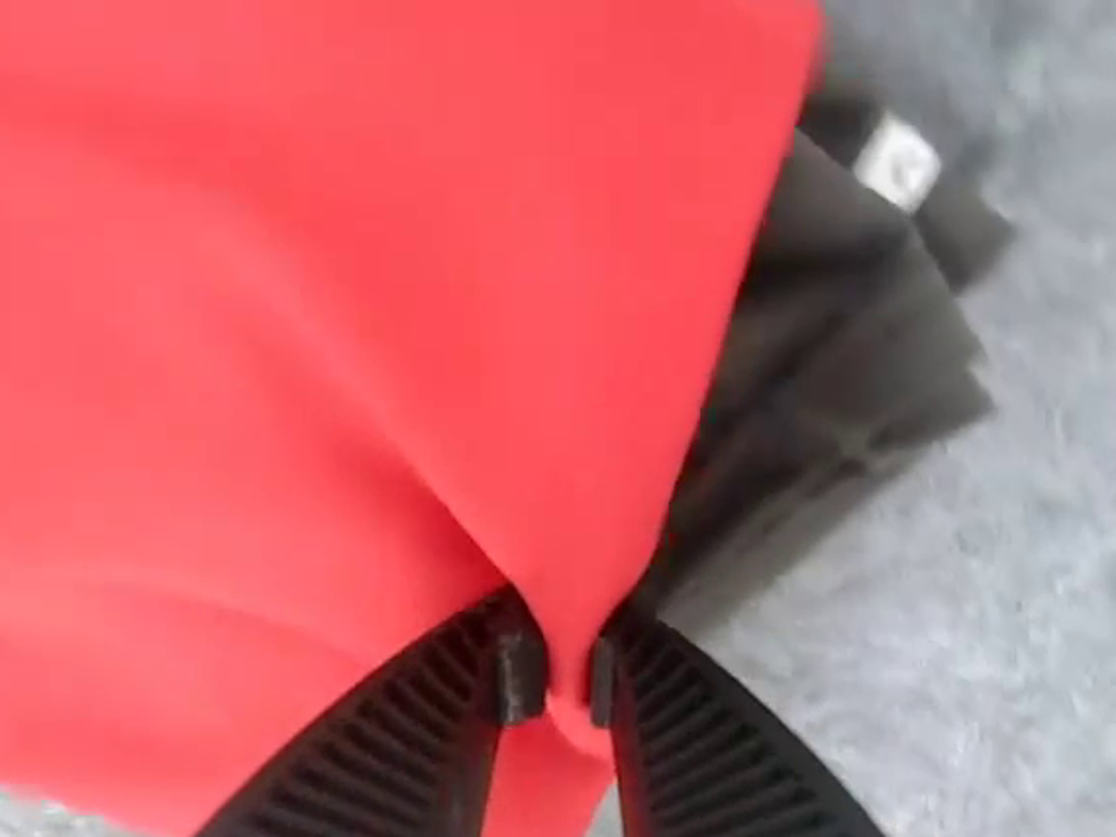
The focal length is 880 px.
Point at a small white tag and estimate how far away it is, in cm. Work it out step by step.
Location: (901, 165)
Edges: (879, 195), (918, 136)
Size in pixels = √((918 - 879)² + (195 - 136)²) = 71 px
True size ≈ 1.1 cm
Distance = focal length · true size / size in pixels = 880 · 1.1 / 71 = 13.6 cm
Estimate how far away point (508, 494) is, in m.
0.134
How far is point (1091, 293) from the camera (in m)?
0.158
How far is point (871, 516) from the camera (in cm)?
18.0
